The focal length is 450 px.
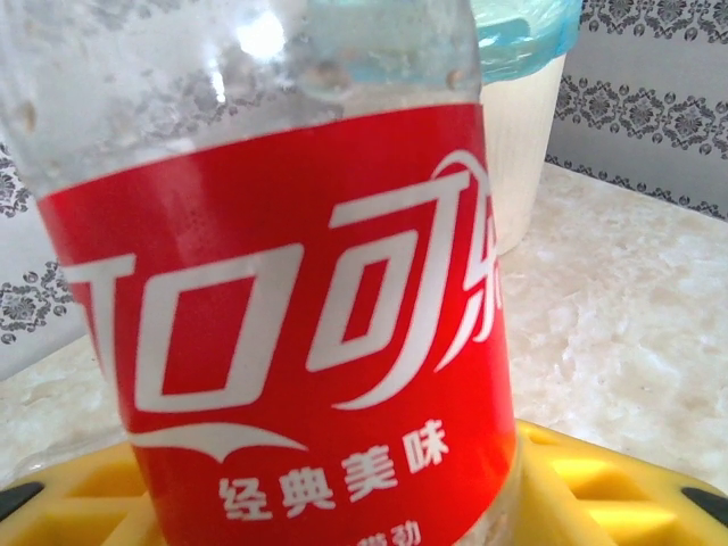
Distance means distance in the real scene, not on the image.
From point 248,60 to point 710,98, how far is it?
697 millimetres

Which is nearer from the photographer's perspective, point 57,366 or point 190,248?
point 190,248

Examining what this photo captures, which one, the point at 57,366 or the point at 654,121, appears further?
the point at 654,121

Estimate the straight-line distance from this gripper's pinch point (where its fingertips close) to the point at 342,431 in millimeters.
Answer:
42

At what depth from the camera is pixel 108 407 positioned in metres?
0.47

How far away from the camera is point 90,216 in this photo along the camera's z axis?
2.02 inches

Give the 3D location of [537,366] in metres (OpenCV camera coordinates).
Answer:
(0.175, 0.087, 0.431)

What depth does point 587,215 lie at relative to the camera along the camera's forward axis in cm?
58.5

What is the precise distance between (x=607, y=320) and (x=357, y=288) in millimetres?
483

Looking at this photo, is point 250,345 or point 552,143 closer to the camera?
point 250,345

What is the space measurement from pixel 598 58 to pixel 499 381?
0.71 m

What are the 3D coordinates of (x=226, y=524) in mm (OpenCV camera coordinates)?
(-16, 31, 56)

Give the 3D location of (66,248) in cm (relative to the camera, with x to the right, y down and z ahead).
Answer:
(-3.6, -0.3, 5.5)

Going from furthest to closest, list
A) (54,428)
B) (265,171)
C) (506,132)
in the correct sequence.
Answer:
(54,428), (506,132), (265,171)

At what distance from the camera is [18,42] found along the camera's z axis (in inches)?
2.09

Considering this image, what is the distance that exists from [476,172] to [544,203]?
0.62 meters

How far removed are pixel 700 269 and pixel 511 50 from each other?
0.33 metres

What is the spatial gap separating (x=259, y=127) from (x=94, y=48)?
2.2 cm

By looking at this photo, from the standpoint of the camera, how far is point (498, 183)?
0.47 metres

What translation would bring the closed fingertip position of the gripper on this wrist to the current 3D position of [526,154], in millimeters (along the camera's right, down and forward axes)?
(174, -161, 365)

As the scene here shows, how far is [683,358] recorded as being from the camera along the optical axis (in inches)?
16.24

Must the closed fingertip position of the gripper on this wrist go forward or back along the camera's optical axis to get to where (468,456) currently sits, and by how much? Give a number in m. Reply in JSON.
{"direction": "back", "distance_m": 0.031}

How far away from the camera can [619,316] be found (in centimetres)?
45.8

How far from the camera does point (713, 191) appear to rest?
0.60 m

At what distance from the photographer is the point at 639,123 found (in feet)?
2.05

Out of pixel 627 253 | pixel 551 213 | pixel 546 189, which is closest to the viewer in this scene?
pixel 627 253

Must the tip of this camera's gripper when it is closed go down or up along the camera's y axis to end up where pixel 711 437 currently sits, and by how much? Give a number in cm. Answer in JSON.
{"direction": "down", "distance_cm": 9.5}
